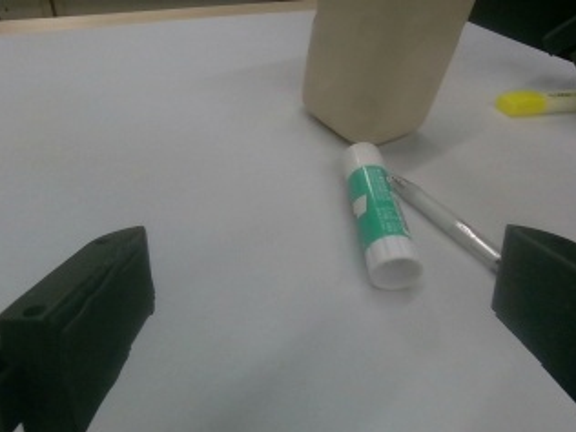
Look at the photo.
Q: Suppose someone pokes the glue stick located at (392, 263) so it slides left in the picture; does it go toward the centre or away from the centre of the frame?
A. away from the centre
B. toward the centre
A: B.
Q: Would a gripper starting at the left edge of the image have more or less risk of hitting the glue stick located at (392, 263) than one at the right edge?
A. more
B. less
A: B.
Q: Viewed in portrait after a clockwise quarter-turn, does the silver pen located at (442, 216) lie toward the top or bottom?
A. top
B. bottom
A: B.
